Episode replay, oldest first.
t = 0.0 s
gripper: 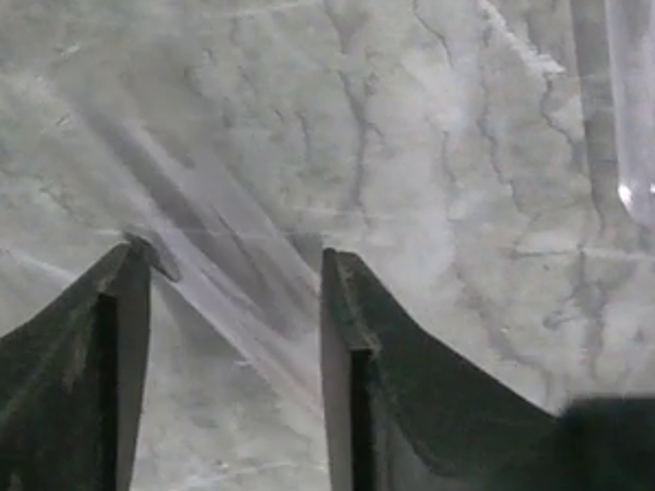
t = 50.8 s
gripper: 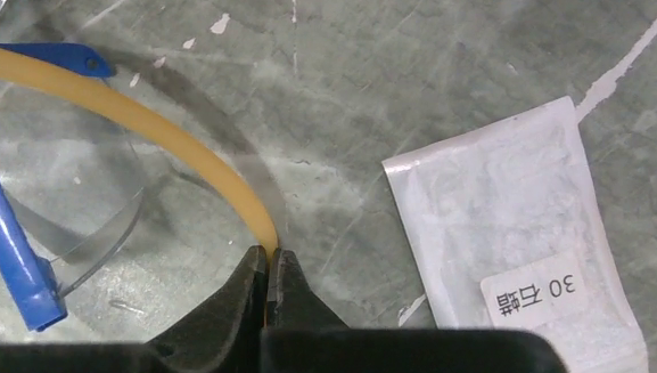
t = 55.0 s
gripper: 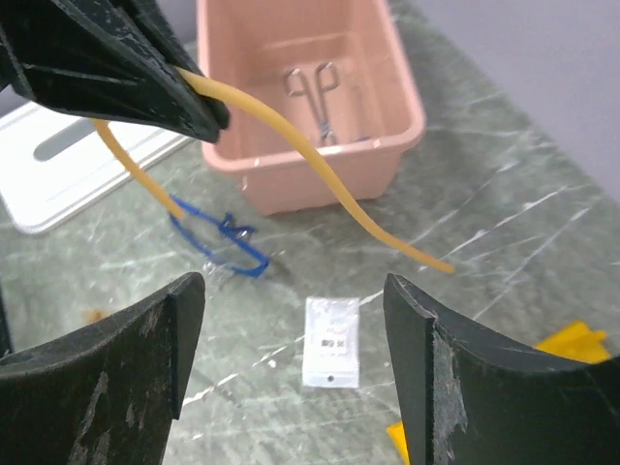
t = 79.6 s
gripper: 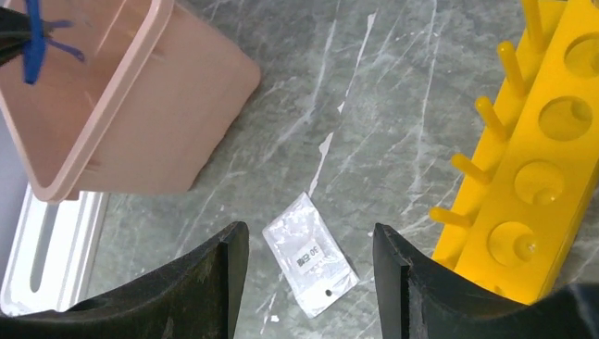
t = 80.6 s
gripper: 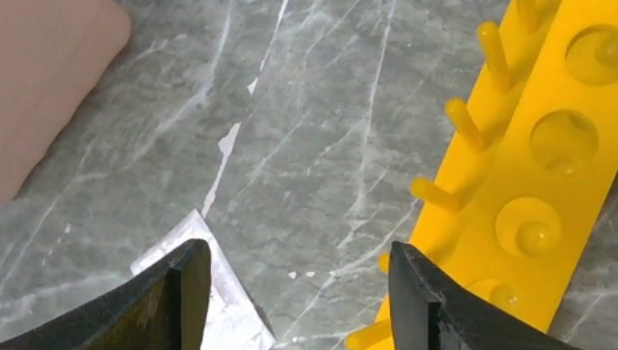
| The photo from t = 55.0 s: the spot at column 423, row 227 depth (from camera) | 0.508 m |
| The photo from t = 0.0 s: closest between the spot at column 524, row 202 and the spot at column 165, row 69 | the spot at column 165, row 69 |
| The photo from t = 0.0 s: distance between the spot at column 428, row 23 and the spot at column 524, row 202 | 0.041 m |
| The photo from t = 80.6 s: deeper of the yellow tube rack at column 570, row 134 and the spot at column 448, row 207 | the spot at column 448, row 207 |
